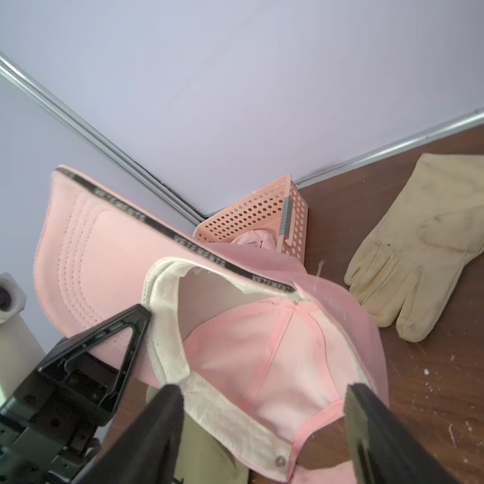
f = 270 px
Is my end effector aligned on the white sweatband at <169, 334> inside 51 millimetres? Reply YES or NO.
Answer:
NO
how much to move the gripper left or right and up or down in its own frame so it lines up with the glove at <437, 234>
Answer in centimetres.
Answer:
The sideways and vertical offset from the gripper's axis to the glove at <437, 234> is 22.4 centimetres to the right and 5.1 centimetres down.
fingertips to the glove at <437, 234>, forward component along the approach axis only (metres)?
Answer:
0.239 metres.
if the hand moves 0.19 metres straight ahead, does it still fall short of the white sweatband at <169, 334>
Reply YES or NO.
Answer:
NO
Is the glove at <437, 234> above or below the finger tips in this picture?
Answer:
In the picture, the glove at <437, 234> is above the finger tips.
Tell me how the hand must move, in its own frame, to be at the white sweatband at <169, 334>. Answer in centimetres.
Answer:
Go 6.7 centimetres to the left, 7.2 centimetres down and 10.2 centimetres forward.
